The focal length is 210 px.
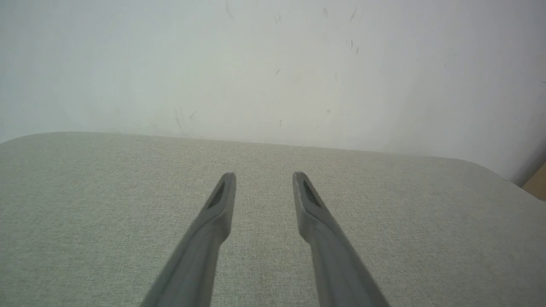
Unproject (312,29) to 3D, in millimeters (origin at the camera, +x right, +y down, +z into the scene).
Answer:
(88, -301, 466)

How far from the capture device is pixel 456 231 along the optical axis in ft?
0.929

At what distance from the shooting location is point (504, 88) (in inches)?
23.22

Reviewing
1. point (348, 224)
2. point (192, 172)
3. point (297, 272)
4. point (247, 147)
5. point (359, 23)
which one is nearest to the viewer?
point (297, 272)

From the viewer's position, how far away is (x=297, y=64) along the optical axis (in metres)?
0.503

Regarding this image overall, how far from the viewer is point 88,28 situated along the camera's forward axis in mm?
420

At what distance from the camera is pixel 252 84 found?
51.7 centimetres

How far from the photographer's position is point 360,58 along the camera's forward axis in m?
0.510

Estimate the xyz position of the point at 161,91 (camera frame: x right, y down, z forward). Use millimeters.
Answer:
(-272, -175, 505)

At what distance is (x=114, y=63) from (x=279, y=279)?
565 millimetres

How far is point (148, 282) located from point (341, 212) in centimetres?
22.3

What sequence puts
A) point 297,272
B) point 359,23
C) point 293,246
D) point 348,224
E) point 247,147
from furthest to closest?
point 359,23 → point 247,147 → point 348,224 → point 293,246 → point 297,272

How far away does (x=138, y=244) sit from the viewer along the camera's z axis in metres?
0.197

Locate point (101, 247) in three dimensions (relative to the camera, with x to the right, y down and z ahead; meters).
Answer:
(-0.161, 0.079, 0.190)

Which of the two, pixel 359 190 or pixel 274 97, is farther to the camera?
pixel 274 97

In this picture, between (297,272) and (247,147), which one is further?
(247,147)

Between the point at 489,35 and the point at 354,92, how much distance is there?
38.1 centimetres

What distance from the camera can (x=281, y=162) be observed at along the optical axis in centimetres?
36.7

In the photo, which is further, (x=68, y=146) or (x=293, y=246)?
(x=68, y=146)

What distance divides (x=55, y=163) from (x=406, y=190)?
0.546 m

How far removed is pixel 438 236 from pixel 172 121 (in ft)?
1.959

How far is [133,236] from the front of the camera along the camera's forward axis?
20.3cm

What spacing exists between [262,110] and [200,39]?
0.214 meters
